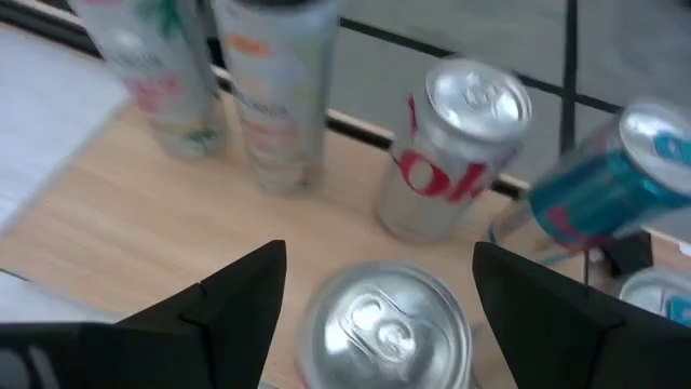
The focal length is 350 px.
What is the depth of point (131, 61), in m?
0.194
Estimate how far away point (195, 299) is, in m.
0.067
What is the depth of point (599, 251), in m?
0.327
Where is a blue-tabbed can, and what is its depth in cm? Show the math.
Position in the image: (618, 183)
Endpoints: (570, 155), (631, 232)
Span in the image = √((631 - 570)² + (232 - 155)²) = 98 px
Actual span ≈ 4.9 cm
Distance = focal length · actual span / span in the image = 350 · 4.9 / 98 = 17.5 cm
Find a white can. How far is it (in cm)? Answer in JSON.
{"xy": [145, 31], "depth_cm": 18.0}
